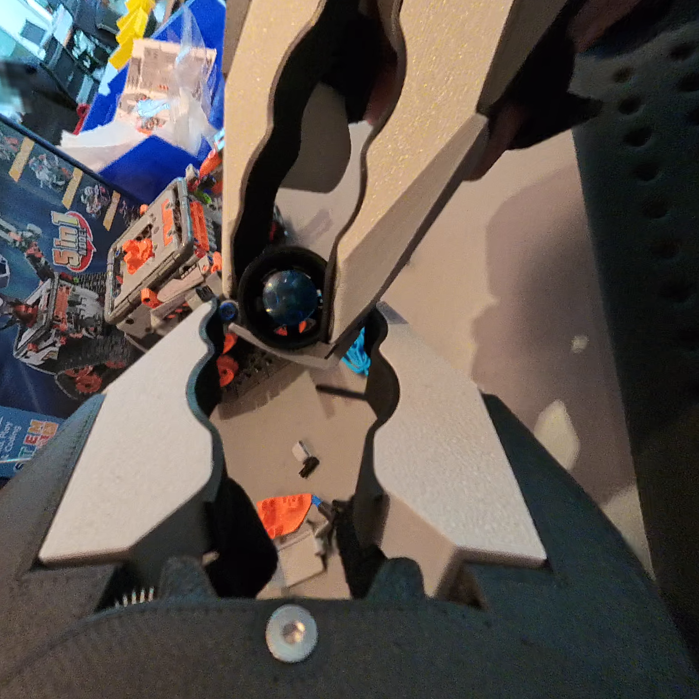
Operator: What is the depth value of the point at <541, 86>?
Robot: approx. 11.8 cm
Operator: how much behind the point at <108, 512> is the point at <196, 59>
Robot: approx. 32.8 cm
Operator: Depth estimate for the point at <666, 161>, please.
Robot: approx. 21.6 cm
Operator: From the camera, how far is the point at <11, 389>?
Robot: approx. 33.4 cm
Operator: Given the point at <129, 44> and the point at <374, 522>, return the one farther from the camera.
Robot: the point at <129, 44>
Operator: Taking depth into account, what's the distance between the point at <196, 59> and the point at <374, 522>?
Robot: approx. 47.6 cm
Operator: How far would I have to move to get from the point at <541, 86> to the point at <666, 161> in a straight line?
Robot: approx. 13.9 cm
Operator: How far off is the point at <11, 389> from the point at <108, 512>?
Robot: approx. 38.2 cm
